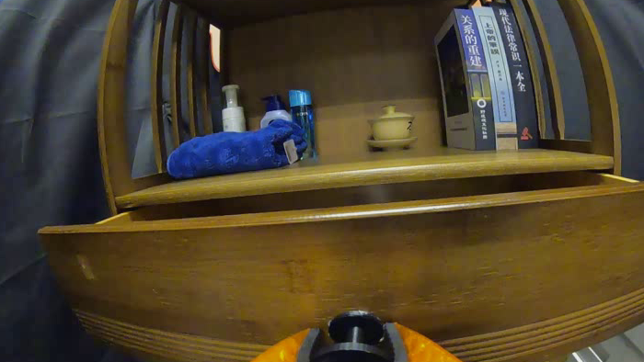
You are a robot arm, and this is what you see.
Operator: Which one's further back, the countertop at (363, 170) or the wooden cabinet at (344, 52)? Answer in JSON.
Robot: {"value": "wooden cabinet"}
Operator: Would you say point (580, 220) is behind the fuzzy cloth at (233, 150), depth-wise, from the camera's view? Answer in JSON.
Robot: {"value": false}
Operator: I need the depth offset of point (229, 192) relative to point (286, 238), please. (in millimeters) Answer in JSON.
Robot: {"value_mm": 134}
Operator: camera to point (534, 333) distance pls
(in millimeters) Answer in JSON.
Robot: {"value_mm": 123}
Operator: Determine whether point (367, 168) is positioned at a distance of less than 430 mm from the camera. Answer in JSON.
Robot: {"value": true}
